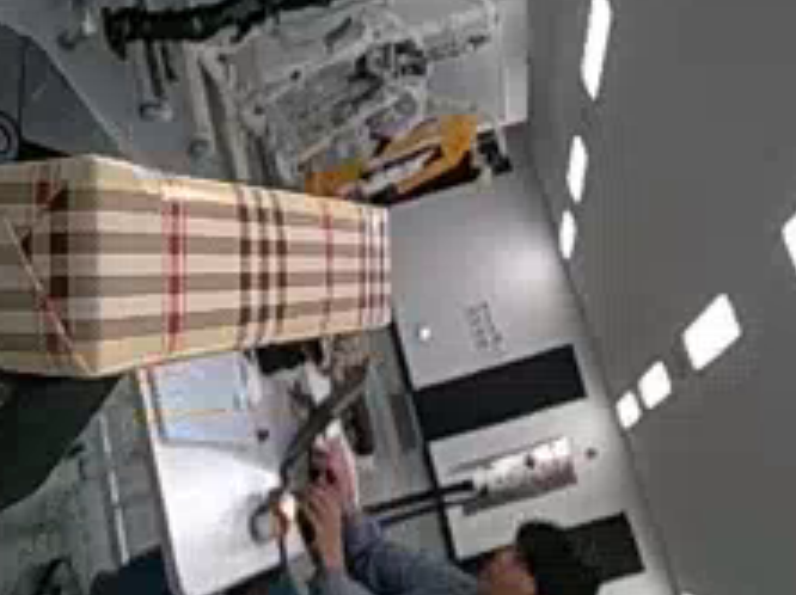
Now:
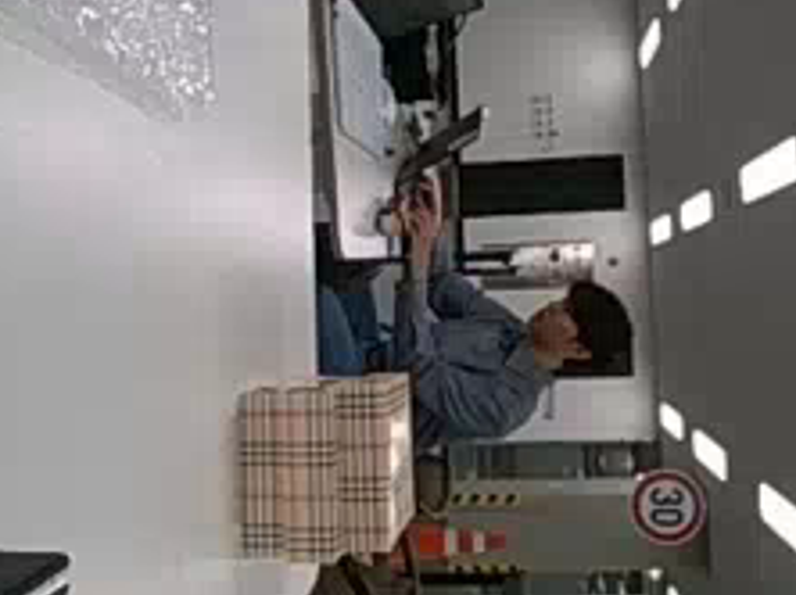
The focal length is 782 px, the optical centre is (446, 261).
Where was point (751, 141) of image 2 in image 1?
[684, 307]
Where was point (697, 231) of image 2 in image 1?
[662, 405]
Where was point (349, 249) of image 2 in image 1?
[200, 582]
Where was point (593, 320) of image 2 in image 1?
[551, 568]
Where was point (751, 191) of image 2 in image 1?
[700, 356]
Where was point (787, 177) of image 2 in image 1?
[728, 335]
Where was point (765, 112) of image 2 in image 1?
[688, 278]
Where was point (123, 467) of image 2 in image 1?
out of view
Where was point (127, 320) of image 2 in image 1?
out of view
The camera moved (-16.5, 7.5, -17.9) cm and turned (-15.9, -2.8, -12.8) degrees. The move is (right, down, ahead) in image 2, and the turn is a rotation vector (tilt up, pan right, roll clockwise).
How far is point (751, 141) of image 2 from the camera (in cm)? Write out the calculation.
Same point in image 1: (684, 307)
Lens distortion: small
Without the rotation = (684, 307) rotated by (15.9, 2.8, 12.8) degrees = (738, 146)
Disparity in x = 738 - 751 = -13 px
Pixels from centre = 738 - 446 = 292 px
Depth = (focal length * move right - pixels from centre * move ahead) / disparity = (782 * (-16.5) - 292 * (-17.9)) / (-13) = (-12903 - (-5226.8)) / (-13) = -7676.2 / (-13) = 590.5 cm
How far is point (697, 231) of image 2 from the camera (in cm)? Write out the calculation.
Same point in image 1: (662, 405)
Lens distortion: small
Without the rotation = (662, 405) rotated by (15.9, 2.8, 12.8) degrees = (686, 237)
Disparity in x = 686 - 697 = -11 px
Pixels from centre = 686 - 446 = 240 px
Depth = (focal length * move right - pixels from centre * move ahead) / disparity = (782 * (-16.5) - 240 * (-17.9)) / (-11) = (-12903 - (-4296)) / (-11) = -8607 / (-11) = 782.5 cm
